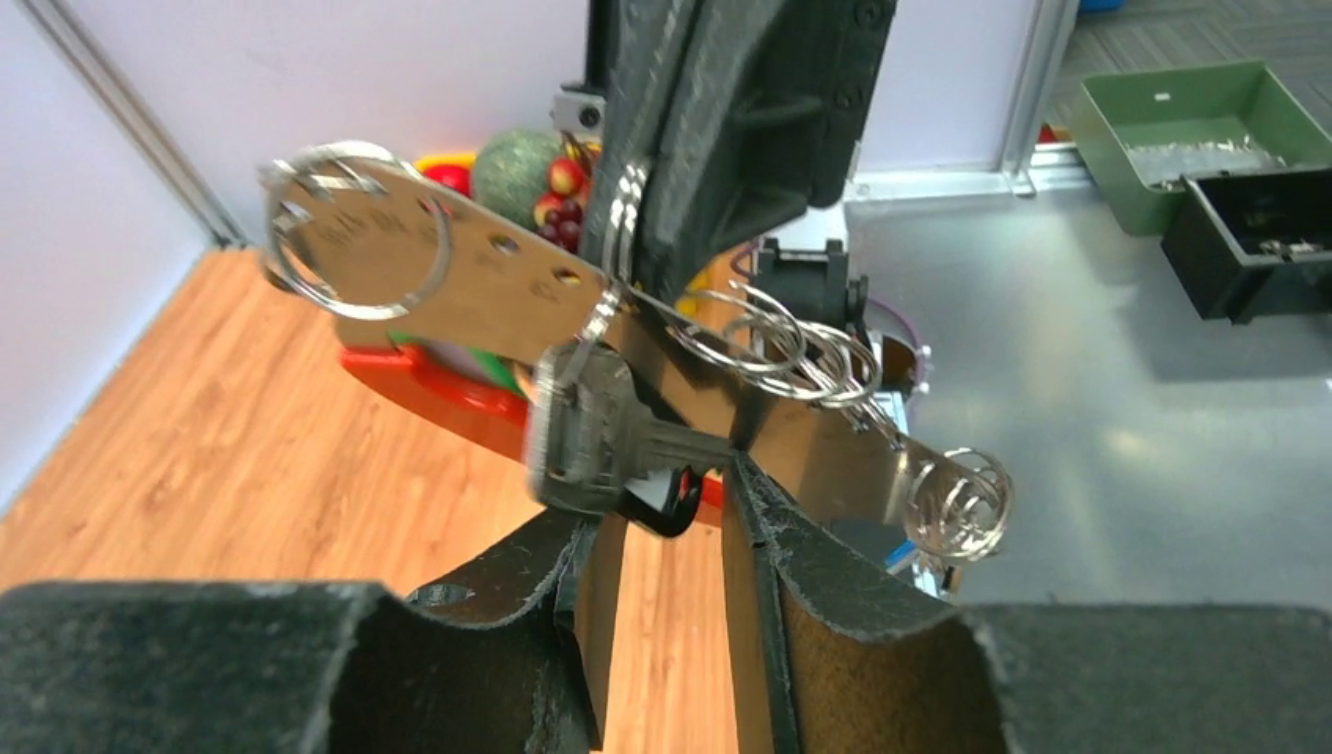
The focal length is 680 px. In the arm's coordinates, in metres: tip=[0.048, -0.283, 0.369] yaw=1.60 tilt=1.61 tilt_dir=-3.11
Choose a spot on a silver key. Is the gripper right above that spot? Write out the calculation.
Silver key: pixel (599, 440)
Where the gripper would land: (671, 463)
Error right in the image ≈ -0.006 m
Error up in the image ≈ -0.022 m (measured parallel to the ground, though from here the point appears above the landing spot)
Image right, in the arm's axes = (cos(yaw), sin(yaw)) = (cos(1.60), sin(1.60)) = (-0.029, 1.000)
Image up, in the arm's axes = (-sin(yaw), cos(yaw)) = (-1.000, -0.029)
Move = error right * image right + error up * image up = -0.006 * (-0.029, 1.000) + (-0.022) * (-1.000, -0.029) = (0.022, -0.005) m
Target = tip + move = (0.048, -0.283) + (0.022, -0.005) = (0.070, -0.288) m
Distance to move = sqrt(0.022^2 + (-0.005)^2) = 0.023 m
Lined up (within 0.02 m)? 0.023 >= 0.02, so no
